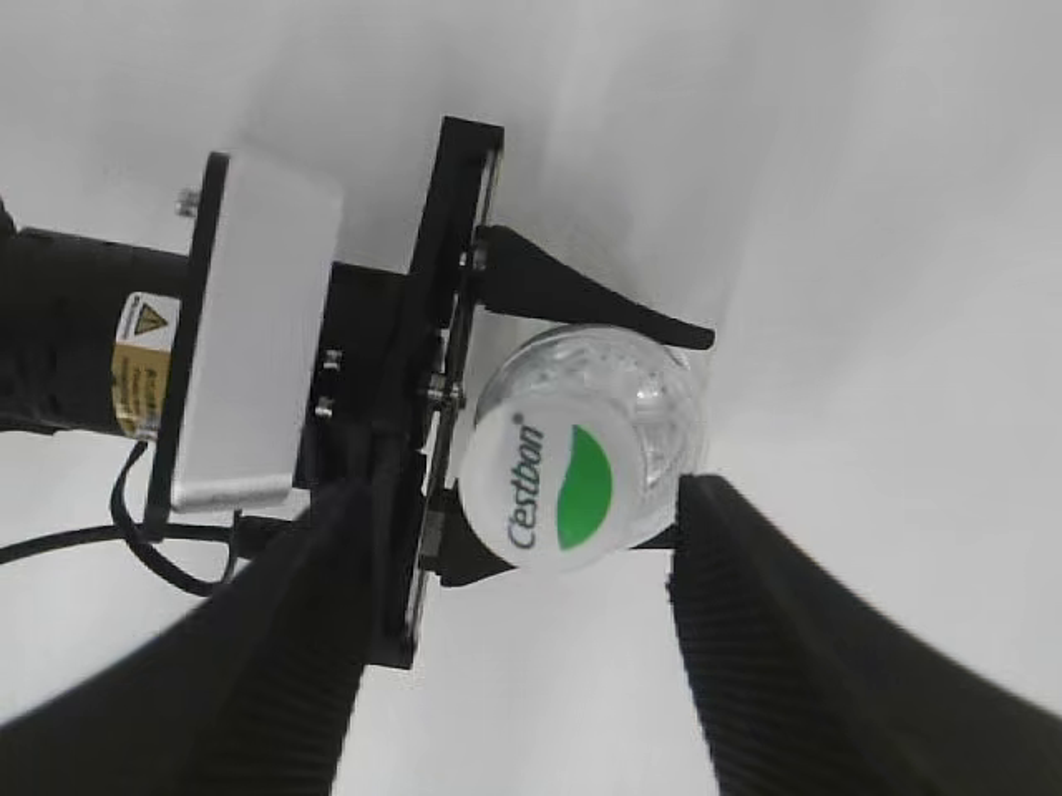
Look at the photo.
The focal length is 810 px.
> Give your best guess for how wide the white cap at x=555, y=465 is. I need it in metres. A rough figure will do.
0.03 metres
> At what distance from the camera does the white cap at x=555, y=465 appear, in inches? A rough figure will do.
5 inches
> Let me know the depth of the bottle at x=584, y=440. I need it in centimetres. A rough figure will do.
13 centimetres
